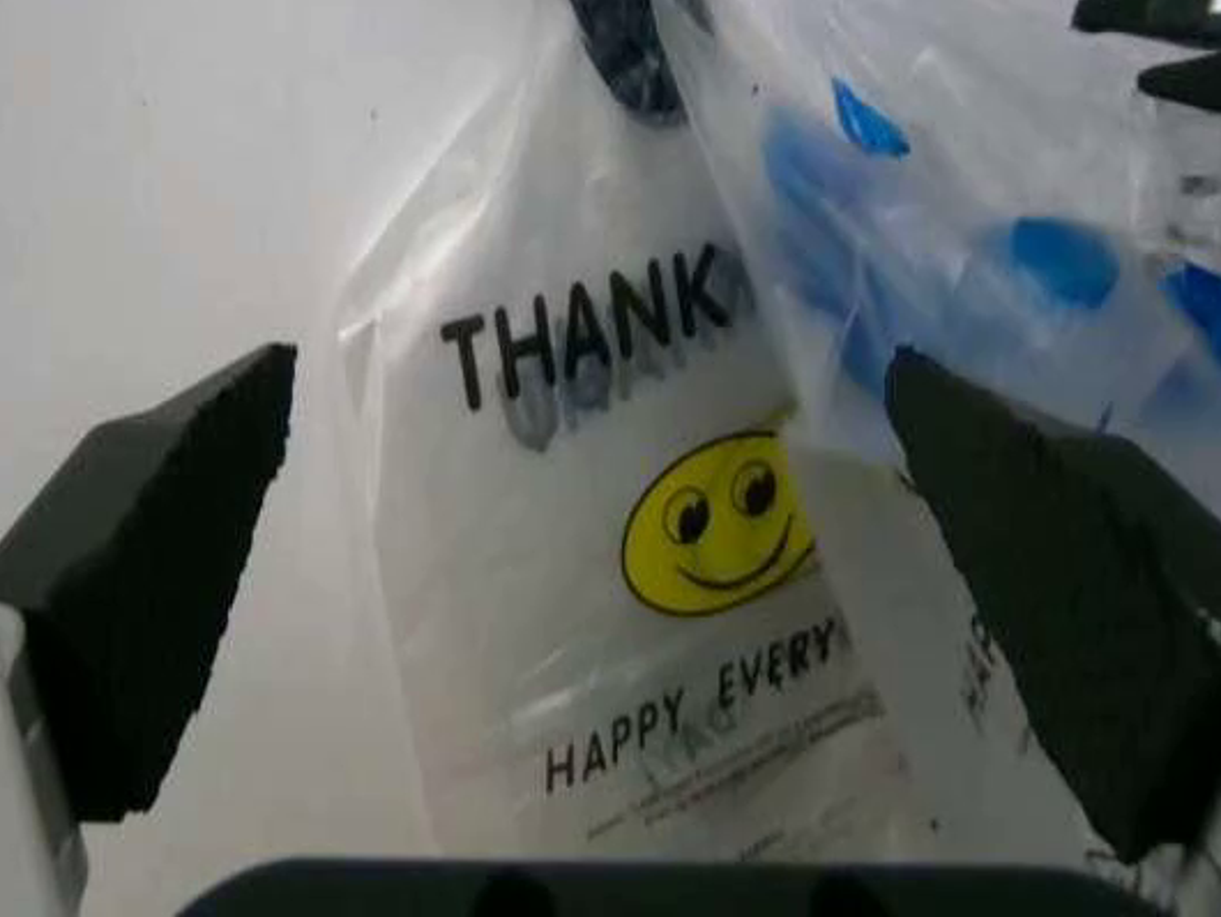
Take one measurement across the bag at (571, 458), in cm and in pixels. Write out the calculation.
Actual span ≈ 19.5 cm
Edge pixels: (371, 518), (791, 393)
Span in pixels = √((791 - 371)² + (518 - 393)²) = 438 px
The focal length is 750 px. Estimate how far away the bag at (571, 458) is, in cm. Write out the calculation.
Depth = focal length · actual span / span in pixels = 750 · 19.5 / 438 = 33.4 cm
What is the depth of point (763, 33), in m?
0.34
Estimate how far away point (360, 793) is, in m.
0.34
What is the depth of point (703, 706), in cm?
34.0
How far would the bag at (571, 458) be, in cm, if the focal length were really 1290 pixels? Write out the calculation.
Depth = focal length · actual span / span in pixels = 1290 · 19.5 / 438 = 57.4 cm
